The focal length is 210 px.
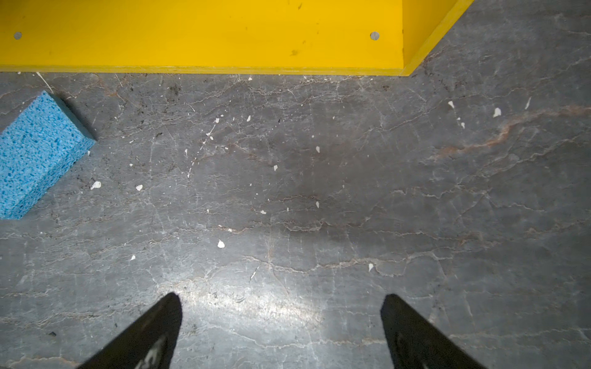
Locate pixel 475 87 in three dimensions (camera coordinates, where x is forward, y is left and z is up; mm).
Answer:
(227, -210, 100)

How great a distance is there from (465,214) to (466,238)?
0.074 ft

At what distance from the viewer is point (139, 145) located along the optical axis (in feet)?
0.784

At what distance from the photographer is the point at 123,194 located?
0.234m

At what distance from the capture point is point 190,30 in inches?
9.39

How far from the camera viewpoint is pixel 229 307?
0.707 feet

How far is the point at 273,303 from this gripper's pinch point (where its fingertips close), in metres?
0.135

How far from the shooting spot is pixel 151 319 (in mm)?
76

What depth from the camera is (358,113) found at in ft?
0.756

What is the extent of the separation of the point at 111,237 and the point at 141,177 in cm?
6.9

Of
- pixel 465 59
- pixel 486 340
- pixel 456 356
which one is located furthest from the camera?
pixel 465 59

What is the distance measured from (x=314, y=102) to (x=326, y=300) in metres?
0.199

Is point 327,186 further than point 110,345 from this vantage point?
Yes

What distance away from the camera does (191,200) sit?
22.9 centimetres

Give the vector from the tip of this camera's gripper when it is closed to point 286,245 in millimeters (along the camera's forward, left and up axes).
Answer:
(124, -1, -9)

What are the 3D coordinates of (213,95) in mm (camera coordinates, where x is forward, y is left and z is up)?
(241, 83, 97)

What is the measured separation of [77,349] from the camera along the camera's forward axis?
21.8 cm

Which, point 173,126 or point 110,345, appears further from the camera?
point 173,126

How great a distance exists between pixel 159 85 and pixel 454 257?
369mm

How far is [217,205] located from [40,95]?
0.256 m

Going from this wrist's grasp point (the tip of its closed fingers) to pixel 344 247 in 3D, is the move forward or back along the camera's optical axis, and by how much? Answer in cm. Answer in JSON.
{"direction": "forward", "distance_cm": 12.1}

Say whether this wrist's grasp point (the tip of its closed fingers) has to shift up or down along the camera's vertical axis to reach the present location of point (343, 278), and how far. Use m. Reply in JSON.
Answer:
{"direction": "down", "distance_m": 0.039}

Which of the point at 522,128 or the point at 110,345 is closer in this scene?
the point at 110,345

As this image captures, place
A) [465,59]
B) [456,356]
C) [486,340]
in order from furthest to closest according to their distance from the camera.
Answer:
1. [465,59]
2. [486,340]
3. [456,356]

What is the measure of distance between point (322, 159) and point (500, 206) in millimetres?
187

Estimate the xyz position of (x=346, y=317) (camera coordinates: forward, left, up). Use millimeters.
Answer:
(209, -63, -125)

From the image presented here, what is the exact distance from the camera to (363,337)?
20.6 centimetres
